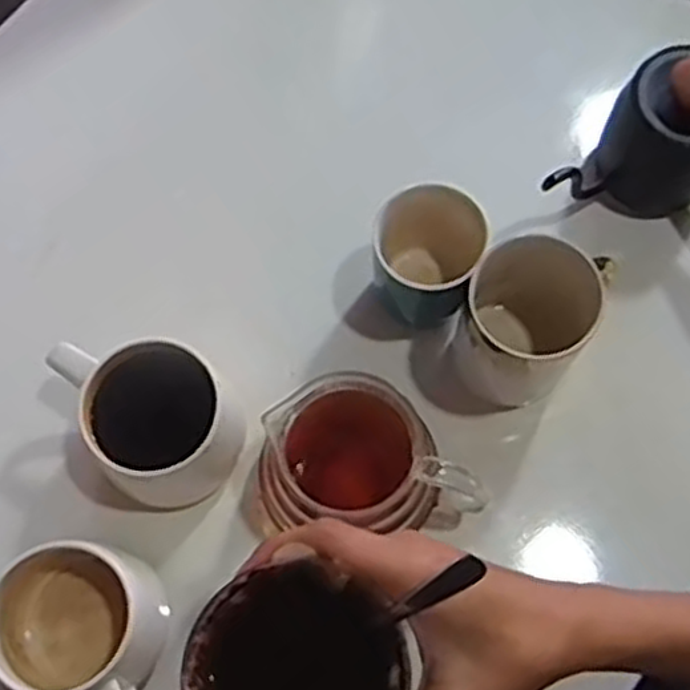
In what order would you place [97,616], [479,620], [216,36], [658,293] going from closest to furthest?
1. [479,620]
2. [97,616]
3. [658,293]
4. [216,36]

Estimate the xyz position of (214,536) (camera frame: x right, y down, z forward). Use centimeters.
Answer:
(-7.7, 11.3, 53.5)

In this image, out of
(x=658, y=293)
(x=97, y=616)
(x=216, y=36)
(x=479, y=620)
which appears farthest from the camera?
(x=216, y=36)

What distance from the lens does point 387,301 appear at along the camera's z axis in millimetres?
567

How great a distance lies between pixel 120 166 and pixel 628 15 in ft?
1.251

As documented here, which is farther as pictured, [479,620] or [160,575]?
[160,575]

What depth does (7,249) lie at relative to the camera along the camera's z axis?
688mm

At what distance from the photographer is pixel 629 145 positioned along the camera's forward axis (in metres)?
0.587

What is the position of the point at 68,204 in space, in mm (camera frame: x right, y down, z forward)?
(-207, -105, 694)

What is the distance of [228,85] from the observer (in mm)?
688

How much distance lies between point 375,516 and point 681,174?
0.985 feet

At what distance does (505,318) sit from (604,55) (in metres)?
0.219

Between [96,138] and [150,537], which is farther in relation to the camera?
[96,138]

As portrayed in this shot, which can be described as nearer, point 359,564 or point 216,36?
point 359,564

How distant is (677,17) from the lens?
25.58 inches

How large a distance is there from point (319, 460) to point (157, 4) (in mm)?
351

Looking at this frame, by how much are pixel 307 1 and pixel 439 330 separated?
277 millimetres

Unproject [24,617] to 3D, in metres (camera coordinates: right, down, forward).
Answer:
(-0.183, 0.156, 0.515)

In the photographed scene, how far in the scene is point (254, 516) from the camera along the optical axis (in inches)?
21.50

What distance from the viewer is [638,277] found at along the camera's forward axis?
0.595m

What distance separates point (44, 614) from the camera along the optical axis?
1.702 feet

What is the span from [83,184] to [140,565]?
311 millimetres

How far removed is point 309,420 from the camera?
557 millimetres
